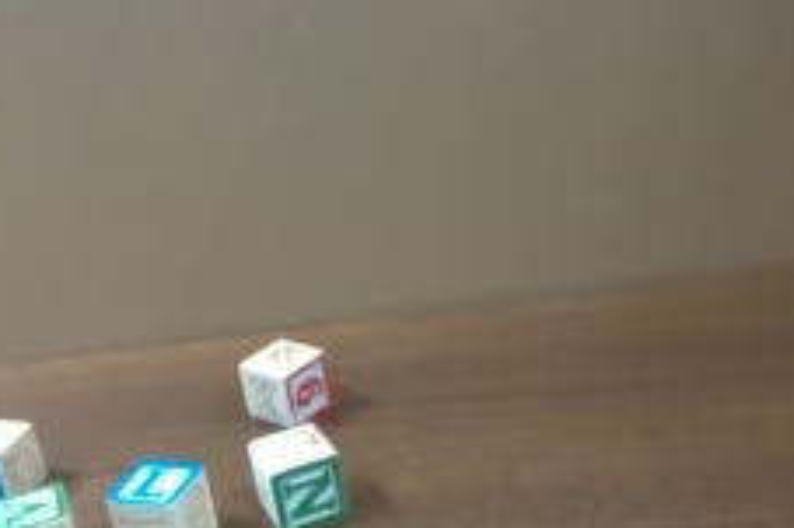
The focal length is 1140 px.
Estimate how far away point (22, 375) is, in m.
0.634
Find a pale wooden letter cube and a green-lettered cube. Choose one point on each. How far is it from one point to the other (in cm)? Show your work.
Pale wooden letter cube: at (155, 501), depth ≈ 43.7 cm
Green-lettered cube: at (33, 522), depth ≈ 43.9 cm
Gap across the image ≈ 4.9 cm
Depth gap = 43.9 − 43.7 = 0.2 cm
Straight-line distance = √(gap across the image² + depth gap²) = √(4.9² + 0.2²) = 4.9 cm
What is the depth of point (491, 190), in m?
0.609
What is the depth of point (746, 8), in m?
0.567
